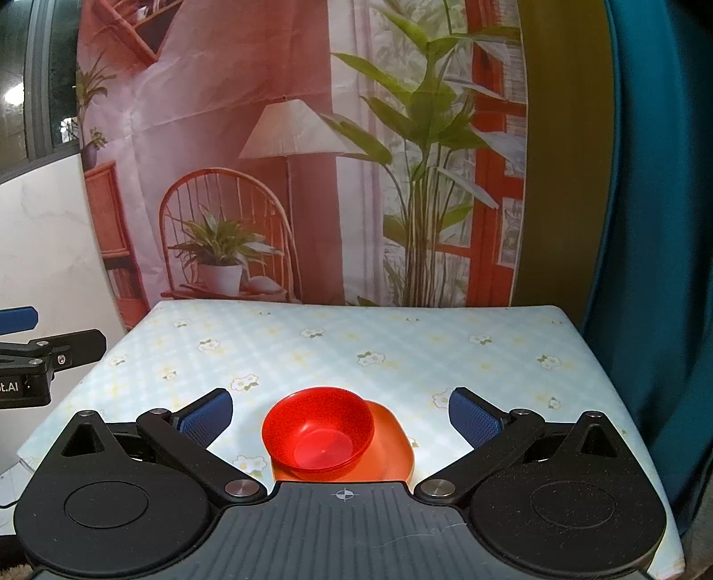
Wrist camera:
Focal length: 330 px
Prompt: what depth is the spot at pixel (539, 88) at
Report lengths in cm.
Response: ~48.9 cm

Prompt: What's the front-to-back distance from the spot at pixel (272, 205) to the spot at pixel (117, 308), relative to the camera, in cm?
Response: ~38.5 cm

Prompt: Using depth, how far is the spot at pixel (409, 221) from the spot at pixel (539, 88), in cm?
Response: ~43.1 cm

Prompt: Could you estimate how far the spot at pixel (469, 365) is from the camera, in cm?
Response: ~51.7 cm

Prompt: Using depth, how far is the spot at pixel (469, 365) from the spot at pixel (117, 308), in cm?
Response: ~126.8 cm

